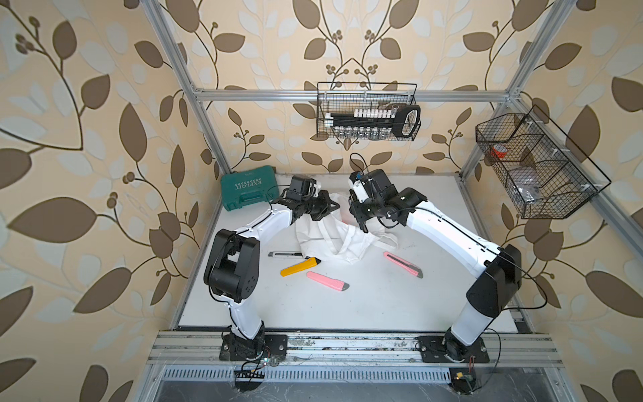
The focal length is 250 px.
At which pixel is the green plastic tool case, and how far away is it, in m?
(254, 185), 1.119 m
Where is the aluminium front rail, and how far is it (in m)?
(502, 351), 0.720 m
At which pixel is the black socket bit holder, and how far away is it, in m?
(361, 124), 0.873 m
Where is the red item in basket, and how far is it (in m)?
(497, 150), 0.888 m
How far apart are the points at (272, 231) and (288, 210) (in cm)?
8.5
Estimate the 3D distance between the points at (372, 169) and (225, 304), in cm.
90.8
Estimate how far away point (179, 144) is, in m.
0.882
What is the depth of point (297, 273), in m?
0.907
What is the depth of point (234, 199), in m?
1.068
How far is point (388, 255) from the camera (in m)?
0.952
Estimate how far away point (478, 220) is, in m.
1.095
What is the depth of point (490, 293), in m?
0.450
